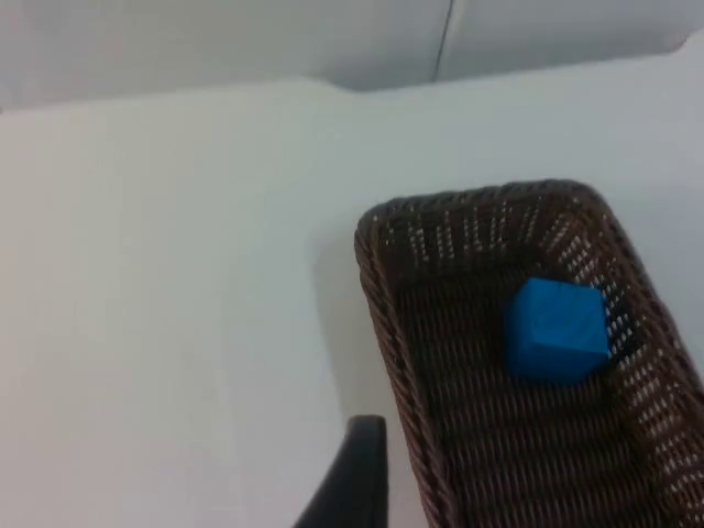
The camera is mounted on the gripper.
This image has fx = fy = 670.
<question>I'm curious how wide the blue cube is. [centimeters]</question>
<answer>7.0 cm</answer>
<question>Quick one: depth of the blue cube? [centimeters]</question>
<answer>43.2 cm</answer>
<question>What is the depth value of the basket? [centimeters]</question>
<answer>43.4 cm</answer>
